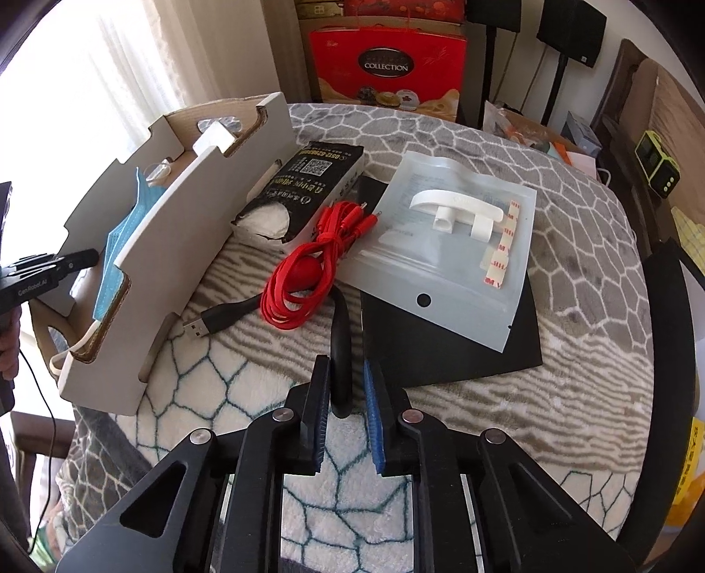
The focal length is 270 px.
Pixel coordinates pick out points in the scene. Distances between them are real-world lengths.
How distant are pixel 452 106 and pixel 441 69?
0.09 metres

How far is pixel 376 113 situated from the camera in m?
0.24

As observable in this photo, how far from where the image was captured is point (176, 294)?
0.477 ft

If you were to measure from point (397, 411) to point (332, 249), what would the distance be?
0.09 meters

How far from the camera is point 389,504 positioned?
0.325 ft

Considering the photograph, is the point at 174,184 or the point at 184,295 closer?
the point at 174,184

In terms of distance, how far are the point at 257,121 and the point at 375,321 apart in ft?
0.54

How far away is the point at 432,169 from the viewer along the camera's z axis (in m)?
0.17

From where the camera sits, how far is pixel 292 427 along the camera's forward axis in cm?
7.3

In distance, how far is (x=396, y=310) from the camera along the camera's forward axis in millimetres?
140

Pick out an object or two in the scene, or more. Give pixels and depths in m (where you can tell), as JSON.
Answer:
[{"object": "black sheet", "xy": [440, 348], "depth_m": 0.130}, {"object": "black USB cable", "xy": [339, 348]}, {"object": "shallow cardboard tray", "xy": [176, 247], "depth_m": 0.134}, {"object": "blanket-covered table", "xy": [484, 406], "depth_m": 0.117}, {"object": "black packet", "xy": [303, 190], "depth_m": 0.161}, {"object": "red gift box", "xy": [387, 75], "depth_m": 0.437}]

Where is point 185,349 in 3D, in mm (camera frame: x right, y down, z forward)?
(-100, 35, 145)

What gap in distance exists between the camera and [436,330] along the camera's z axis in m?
0.13

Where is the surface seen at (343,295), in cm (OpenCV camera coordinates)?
(-0.2, 0.2, 14.8)

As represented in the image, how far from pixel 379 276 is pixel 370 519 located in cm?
12.9

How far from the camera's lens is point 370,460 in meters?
0.11

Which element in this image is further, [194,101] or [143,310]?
[194,101]
